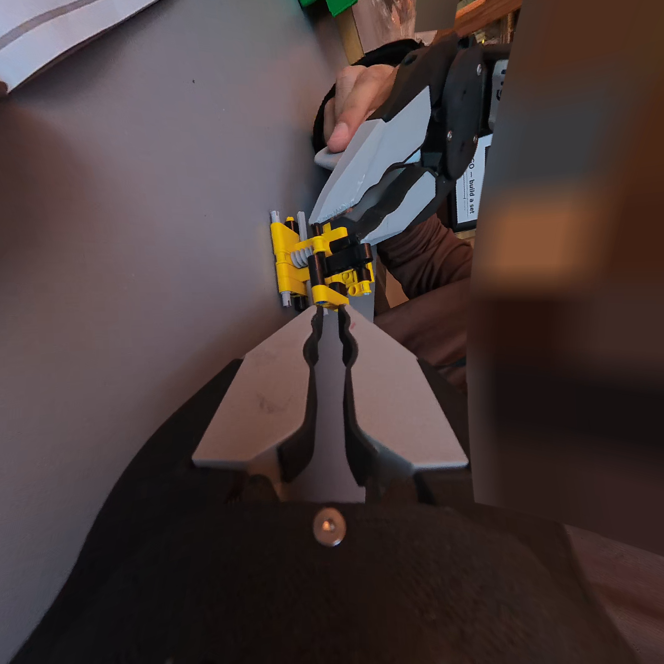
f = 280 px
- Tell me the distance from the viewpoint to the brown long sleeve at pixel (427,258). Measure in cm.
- 41.9 cm.
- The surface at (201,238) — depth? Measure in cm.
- 11.4 cm.
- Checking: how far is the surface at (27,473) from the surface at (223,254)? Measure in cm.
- 9.3 cm.
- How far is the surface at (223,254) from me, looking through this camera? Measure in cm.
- 12.4 cm.
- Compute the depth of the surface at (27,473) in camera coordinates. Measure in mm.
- 60 mm.
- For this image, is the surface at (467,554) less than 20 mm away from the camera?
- No.
